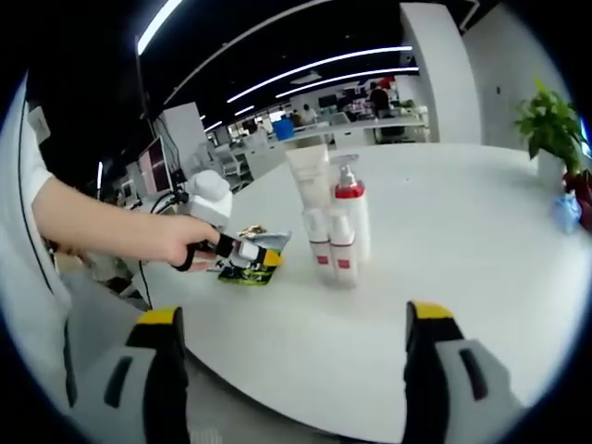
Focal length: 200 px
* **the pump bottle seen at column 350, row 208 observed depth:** 24 cm
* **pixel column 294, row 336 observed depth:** 21 cm
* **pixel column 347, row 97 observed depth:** 411 cm
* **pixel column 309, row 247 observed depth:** 37 cm
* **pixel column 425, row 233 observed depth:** 29 cm
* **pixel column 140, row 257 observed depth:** 17 cm
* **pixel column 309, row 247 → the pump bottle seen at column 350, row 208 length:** 15 cm
